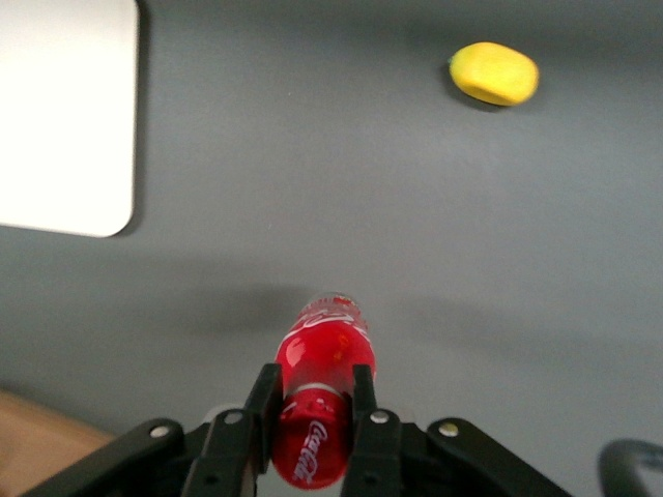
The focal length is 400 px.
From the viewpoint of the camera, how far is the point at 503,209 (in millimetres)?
439

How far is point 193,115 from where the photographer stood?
42.5 cm

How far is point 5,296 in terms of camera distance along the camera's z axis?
0.466 m

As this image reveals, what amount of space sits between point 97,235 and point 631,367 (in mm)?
643

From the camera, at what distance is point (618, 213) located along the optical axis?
0.438 meters

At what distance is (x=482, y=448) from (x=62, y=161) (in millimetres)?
500

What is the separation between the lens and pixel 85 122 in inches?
16.81

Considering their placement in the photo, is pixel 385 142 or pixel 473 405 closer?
pixel 385 142

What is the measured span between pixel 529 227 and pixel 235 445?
16.72 inches

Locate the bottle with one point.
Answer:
(319, 399)

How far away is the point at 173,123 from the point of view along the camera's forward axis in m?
0.427

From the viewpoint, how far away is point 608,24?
40.3cm

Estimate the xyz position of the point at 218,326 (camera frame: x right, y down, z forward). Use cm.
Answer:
(-13.9, 9.2, 47.0)

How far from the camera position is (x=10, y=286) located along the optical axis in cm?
46.4

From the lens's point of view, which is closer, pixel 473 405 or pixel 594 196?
pixel 594 196

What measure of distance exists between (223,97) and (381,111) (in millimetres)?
168

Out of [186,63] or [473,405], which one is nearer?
[186,63]

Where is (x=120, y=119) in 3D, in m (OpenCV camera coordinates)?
(-0.232, -0.139, 0.426)
